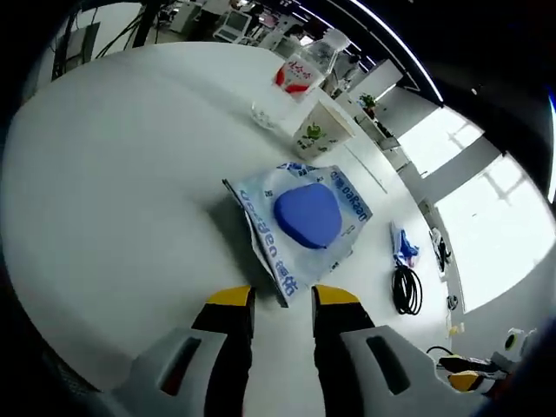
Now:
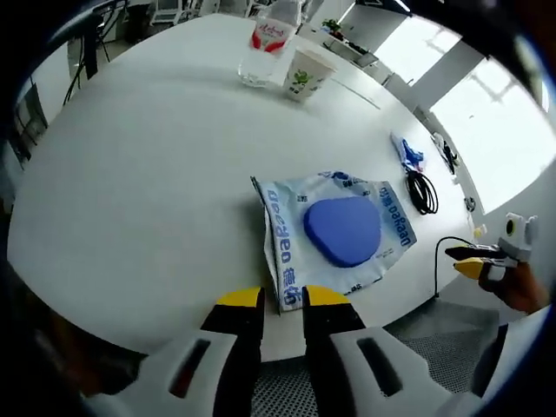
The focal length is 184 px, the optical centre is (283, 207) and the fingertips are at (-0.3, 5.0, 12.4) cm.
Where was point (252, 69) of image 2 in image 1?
[266, 108]
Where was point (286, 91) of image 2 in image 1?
[293, 144]
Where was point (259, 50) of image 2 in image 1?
[279, 88]
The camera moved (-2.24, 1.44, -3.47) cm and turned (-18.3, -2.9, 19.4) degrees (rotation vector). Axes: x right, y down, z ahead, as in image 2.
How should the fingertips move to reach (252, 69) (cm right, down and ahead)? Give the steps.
Match in image 1: (266, 108)
Lens distortion: too large to triangulate
Depth by eye ≈ 20.8 cm
Right of the camera ≈ -4.5 cm
Down from the camera ≈ -19.8 cm
Offset = (right, down, depth) − fingertips = (-4.5, -19.8, 20.8) − (-0.3, 5.0, 12.4) = (-4.2, -24.8, 8.4) cm
Between the fingers? no
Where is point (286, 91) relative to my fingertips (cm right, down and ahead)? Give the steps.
Match in image 1: (293, 144)
Lens distortion: too large to triangulate
Depth by eye ≈ 25.3 cm
Right of the camera ≈ 0.4 cm
Down from the camera ≈ -18.5 cm
Offset = (right, down, depth) − fingertips = (0.4, -18.5, 25.3) − (-0.3, 5.0, 12.4) = (0.7, -23.5, 12.9) cm
Between the fingers? no
